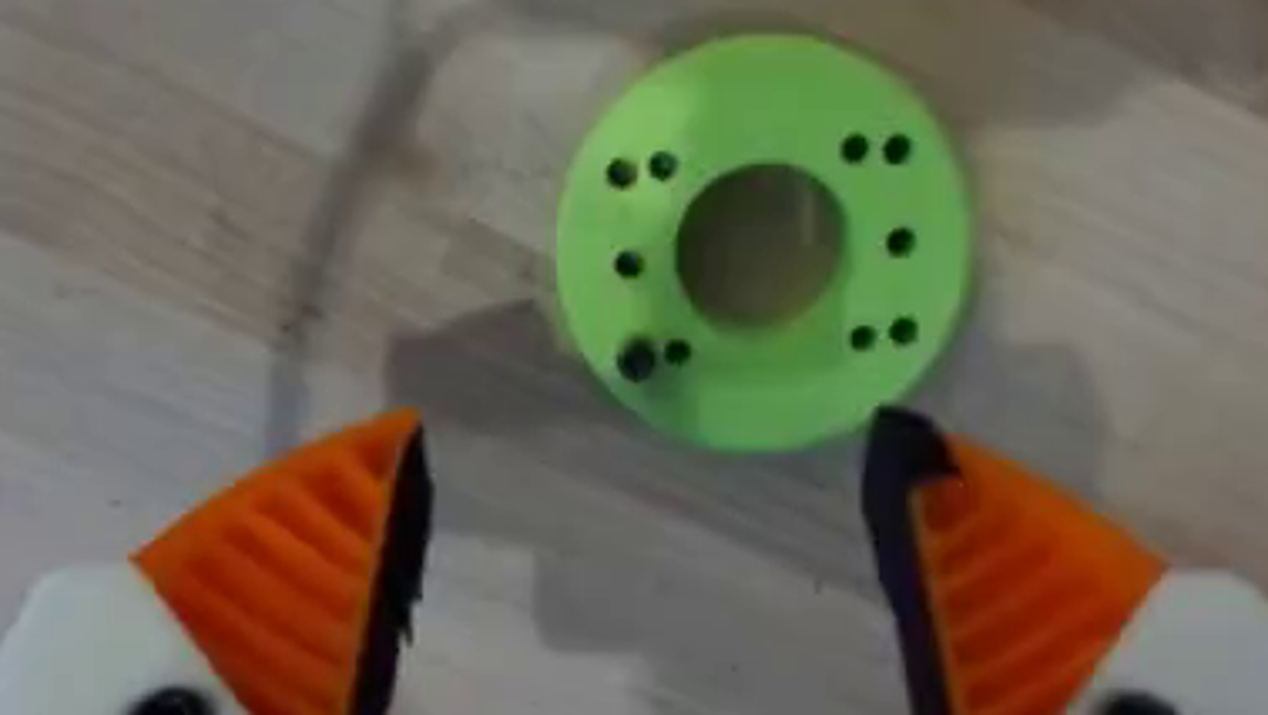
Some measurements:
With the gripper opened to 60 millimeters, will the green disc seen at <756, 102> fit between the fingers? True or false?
False.

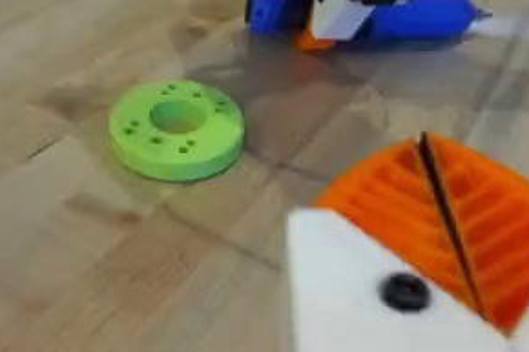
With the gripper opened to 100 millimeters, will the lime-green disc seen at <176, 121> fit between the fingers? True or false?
True.

